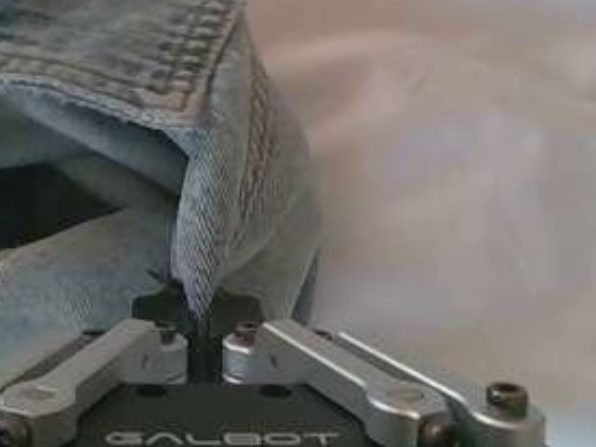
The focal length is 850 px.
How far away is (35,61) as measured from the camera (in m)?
0.23

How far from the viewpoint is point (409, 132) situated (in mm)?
422

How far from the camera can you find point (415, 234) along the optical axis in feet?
1.32

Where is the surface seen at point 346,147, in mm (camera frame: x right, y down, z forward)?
(22, -37, 412)

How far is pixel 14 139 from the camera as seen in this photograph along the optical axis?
0.24m

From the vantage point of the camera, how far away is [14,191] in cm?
28.5

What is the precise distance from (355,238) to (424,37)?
0.395 feet

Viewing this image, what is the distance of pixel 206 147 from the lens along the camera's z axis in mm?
227

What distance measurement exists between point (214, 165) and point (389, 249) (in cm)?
18.7

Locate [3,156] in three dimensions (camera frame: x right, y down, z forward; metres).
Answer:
(-0.089, -0.020, 0.247)

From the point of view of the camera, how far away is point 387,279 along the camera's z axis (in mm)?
395

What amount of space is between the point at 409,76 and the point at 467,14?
5.4 cm

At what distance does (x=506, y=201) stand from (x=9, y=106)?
0.26 meters

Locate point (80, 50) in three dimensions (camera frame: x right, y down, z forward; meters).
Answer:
(-0.062, -0.050, 0.234)

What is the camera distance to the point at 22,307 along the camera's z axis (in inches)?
8.87

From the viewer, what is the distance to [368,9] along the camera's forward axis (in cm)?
44.7

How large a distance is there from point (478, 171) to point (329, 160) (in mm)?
72
